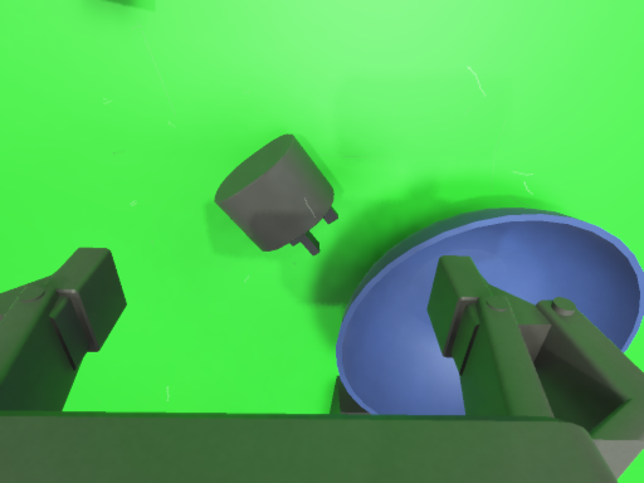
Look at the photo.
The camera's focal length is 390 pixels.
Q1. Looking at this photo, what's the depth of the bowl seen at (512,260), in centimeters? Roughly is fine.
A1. Approx. 22 centimeters

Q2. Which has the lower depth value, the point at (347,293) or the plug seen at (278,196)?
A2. The plug seen at (278,196)

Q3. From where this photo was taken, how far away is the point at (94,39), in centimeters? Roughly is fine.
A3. Approx. 16 centimeters

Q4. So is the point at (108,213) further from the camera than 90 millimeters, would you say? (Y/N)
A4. Y

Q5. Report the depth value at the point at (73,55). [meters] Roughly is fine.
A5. Approx. 0.16 meters

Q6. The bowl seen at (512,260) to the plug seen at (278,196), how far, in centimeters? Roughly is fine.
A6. Approx. 14 centimeters

